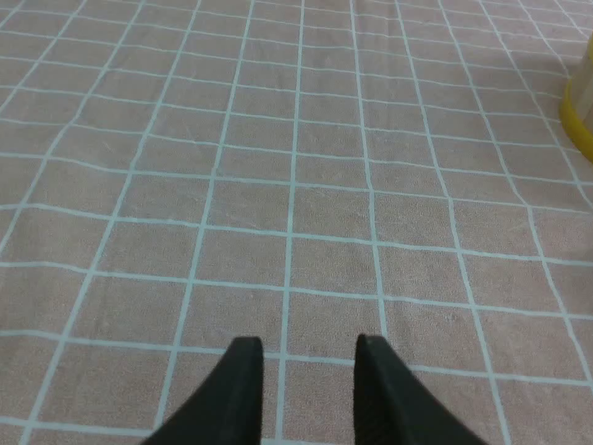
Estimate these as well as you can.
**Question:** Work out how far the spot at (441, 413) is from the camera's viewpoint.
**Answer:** 0.085m

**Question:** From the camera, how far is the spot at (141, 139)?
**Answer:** 0.350m

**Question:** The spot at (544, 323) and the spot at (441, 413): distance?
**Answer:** 0.220m

